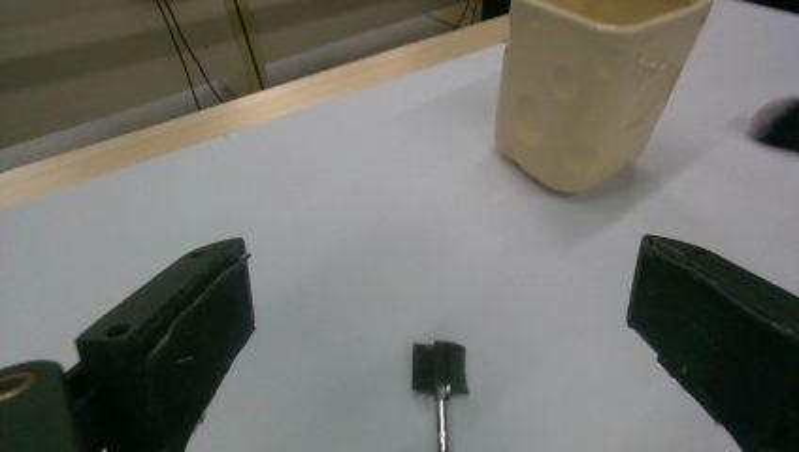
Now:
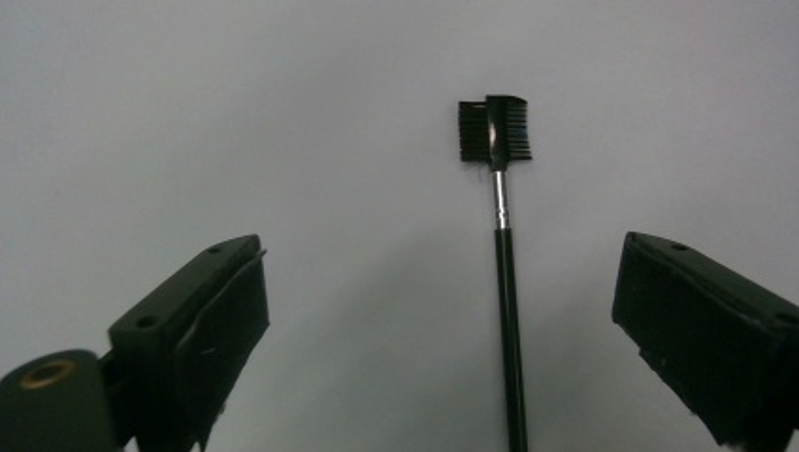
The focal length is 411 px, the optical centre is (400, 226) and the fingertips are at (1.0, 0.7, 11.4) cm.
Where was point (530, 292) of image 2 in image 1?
out of view
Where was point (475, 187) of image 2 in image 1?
[422, 414]
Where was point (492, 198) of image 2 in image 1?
[436, 424]
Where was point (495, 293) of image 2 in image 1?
out of view
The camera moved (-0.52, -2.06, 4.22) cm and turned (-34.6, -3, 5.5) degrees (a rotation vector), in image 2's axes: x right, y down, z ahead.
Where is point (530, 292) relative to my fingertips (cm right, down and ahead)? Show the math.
In image 1: out of view, so can't triangulate
Estimated depth ≈ 14.0 cm
Right of the camera = (x − centre x) × depth ÷ focal length = (530 − 400) × 14.0 ÷ 411 = 4.4 cm
Down from the camera = (y − centre y) × depth ÷ focal length = (292 − 226) × 14.0 ÷ 411 = 2.2 cm
From the fingertips = (right, down, depth) − fingertips = (4.4, 2.2, 14.0) − (1.0, 0.7, 11.4) = (3.4, 1.5, 2.6) cm
Between the fingers? no
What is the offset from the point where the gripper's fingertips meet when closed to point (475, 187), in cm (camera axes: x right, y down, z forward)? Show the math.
In image 1: (422, 414)
Lens distortion: small
Corrected for the turn = (422, 414) rotated by (34.6, 3, -5.5) degrees = (447, 150)
Parallax in y = 150 − 187 = -37 px
Pixels from centre = 150 − 226 = -76 px
Depth = (focal length × move down − pixels from centre × move ahead) ÷ parallax = (411 × (-2.06) − (-76) × 4.22) ÷ (-37) = (-846.66 − (-320.72)) ÷ (-37) = -525.94 ÷ (-37) = 14.2 cm
Right of the camera = (x − centre x) × depth ÷ focal length = (475 − 400) × 14.2 ÷ 411 = 2.6 cm
Down from the camera = (y − centre y) × depth ÷ focal length = (187 − 226) × 14.2 ÷ 411 = -1.3 cm
From the fingertips = (right, down, depth) − fingertips = (2.6, -1.3, 14.2) − (1.0, 0.7, 11.4) = (1.6, -2.0, 2.8) cm
Between the fingers? no
